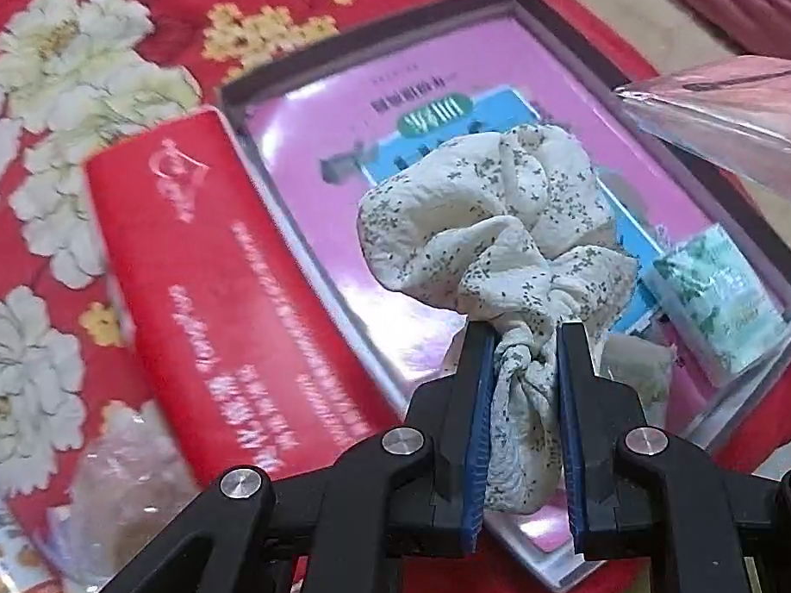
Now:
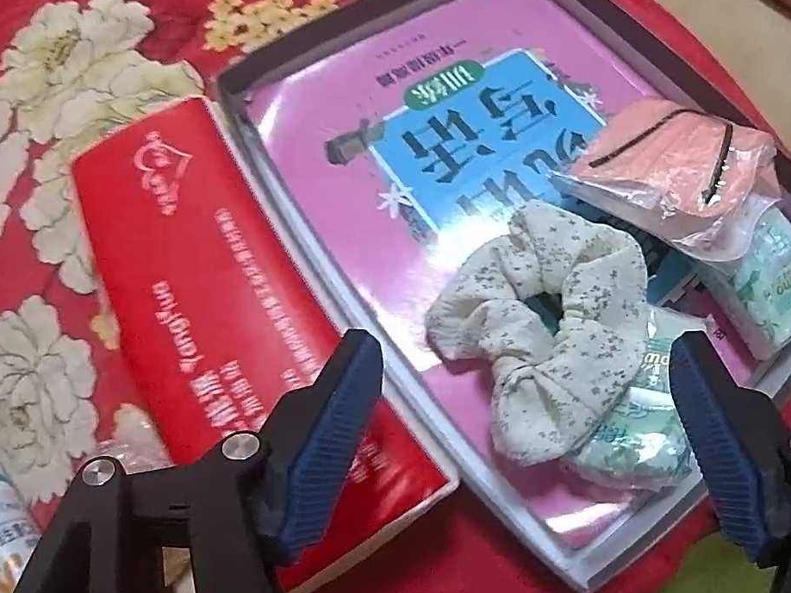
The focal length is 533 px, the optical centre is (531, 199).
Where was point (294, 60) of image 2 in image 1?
[293, 79]
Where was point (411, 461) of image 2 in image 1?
hidden
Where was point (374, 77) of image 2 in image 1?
[369, 102]
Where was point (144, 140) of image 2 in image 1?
[159, 146]
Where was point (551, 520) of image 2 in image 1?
[526, 525]
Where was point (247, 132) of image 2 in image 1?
[244, 144]
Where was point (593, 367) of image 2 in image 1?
hidden
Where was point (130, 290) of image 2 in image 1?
[148, 291]
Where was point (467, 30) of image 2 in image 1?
[459, 64]
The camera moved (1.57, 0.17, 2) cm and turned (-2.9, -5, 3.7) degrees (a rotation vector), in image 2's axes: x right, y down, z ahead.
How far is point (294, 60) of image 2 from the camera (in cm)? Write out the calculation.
Same point in image 1: (293, 79)
Lens distortion: too large to triangulate
Estimated depth ≈ 28.1 cm
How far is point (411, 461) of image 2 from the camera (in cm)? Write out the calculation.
Same point in image 1: hidden, so can't triangulate
Estimated depth ≈ 13.6 cm
